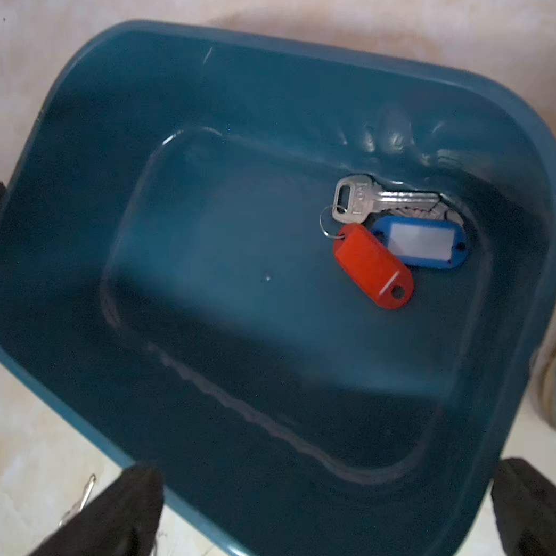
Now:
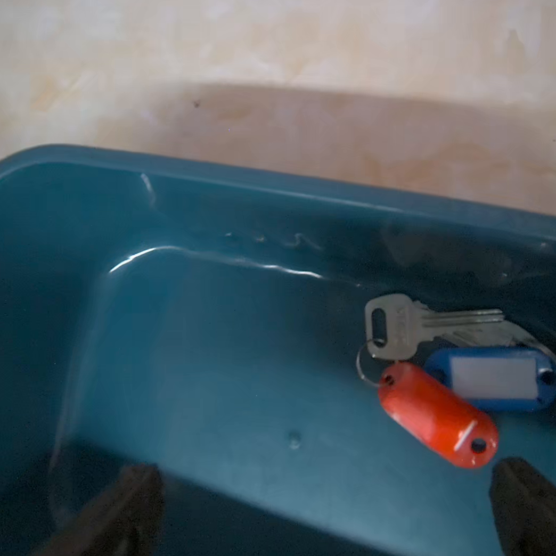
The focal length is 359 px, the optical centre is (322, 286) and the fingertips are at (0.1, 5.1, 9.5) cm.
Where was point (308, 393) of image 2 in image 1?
[284, 245]
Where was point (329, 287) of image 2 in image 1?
[315, 168]
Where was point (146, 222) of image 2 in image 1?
[195, 101]
